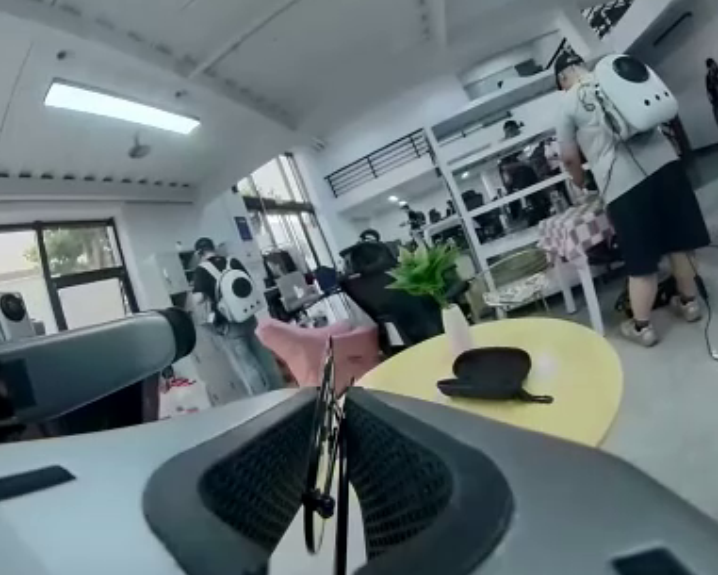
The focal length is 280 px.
From the lens, the case near (489, 374) is about 54 centimetres away.
The camera's distance to the spot at pixel (430, 4) is greater than its distance to the spot at pixel (134, 379) by 165 centimetres.
Seen from the camera, of the spot at pixel (234, 34) and the spot at pixel (127, 142) the further one is the spot at pixel (127, 142).
The spot at pixel (277, 268) sits 496 centimetres from the camera.
The z-distance from the camera to the spot at pixel (370, 340) is 183 centimetres.
